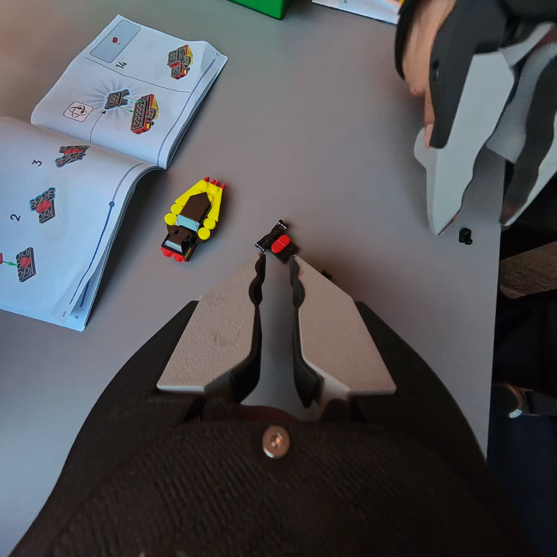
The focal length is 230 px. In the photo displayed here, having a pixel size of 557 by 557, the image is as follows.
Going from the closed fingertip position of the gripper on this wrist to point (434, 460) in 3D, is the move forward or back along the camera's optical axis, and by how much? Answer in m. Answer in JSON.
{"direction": "back", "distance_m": 0.104}

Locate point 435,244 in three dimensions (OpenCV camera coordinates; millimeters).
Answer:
(130, -28, 194)

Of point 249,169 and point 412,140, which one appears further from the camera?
point 412,140

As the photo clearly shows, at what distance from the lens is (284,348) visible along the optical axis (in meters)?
0.16

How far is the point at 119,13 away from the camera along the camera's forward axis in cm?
21.3

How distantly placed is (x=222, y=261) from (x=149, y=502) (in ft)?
0.45

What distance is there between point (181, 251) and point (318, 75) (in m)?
0.22

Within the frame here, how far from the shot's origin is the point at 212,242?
169 mm

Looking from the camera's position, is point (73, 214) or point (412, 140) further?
point (412, 140)

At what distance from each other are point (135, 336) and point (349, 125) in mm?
245

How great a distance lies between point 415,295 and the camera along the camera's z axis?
0.18 meters

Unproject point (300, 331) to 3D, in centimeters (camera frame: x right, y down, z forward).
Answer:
(0.8, 1.8, 8.2)

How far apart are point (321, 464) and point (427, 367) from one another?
0.144 ft

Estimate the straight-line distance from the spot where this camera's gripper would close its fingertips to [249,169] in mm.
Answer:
85

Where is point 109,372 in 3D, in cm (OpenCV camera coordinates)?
(-10.1, 5.6, 13.9)

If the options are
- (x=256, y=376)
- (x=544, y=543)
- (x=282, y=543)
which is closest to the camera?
(x=282, y=543)

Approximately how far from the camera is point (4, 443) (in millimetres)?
124

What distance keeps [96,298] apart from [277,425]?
152 millimetres

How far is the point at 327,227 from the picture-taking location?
7.25 inches

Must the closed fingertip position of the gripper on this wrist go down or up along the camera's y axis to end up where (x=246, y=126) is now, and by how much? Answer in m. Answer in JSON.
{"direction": "up", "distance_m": 0.115}

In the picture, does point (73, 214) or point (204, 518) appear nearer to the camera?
point (204, 518)

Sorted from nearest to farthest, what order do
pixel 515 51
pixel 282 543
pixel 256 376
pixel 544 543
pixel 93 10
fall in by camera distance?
pixel 282 543 → pixel 256 376 → pixel 515 51 → pixel 544 543 → pixel 93 10

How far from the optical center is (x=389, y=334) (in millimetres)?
80

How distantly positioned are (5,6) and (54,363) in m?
0.30

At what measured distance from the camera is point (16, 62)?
18.5 centimetres

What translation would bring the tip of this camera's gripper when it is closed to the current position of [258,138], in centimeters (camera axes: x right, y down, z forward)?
(-1.6, -10.4, 4.6)

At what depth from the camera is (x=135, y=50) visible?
203 mm
